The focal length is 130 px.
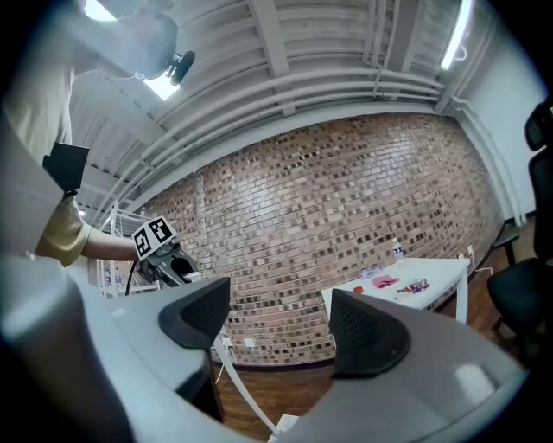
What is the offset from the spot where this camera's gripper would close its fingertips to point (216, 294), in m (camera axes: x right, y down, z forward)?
(-0.031, -0.005, -0.037)

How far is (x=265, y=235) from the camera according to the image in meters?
1.118

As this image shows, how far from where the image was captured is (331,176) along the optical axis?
1121mm

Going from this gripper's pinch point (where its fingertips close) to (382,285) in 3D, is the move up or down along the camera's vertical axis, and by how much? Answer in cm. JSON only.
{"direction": "down", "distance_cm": 35.8}

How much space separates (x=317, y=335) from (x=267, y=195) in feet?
4.284

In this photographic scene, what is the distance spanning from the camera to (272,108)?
116.3cm

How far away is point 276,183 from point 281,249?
60.4 centimetres

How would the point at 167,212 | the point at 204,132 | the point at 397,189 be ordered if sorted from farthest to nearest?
the point at 167,212 > the point at 204,132 > the point at 397,189

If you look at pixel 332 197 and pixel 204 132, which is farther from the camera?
pixel 204 132

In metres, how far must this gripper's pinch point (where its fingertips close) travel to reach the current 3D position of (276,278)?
1.014

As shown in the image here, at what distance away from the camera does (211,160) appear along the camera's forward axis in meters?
1.468

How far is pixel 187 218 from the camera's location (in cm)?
135.2

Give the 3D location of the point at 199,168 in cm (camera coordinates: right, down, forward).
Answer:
(-101.2, -62.7, 149.2)

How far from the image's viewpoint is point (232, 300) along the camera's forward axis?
1035mm

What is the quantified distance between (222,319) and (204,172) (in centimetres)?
174.7

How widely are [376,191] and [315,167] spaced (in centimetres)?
60.4

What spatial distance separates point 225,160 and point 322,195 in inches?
45.82

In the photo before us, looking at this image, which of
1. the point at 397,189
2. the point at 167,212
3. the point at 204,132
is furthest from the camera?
the point at 167,212

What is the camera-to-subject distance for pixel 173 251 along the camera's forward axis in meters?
0.265

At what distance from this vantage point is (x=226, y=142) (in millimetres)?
1487

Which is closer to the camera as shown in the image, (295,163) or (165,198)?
(295,163)

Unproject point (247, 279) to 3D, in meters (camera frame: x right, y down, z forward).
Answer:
(-0.258, 0.543, 1.059)

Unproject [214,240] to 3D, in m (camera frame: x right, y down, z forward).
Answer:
(-0.618, 0.241, 1.209)

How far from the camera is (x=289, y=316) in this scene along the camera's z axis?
0.917 meters

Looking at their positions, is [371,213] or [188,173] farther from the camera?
[188,173]

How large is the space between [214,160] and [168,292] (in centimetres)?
174.5

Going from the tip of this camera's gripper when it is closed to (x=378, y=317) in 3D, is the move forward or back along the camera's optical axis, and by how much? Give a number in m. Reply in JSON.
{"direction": "back", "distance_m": 0.061}
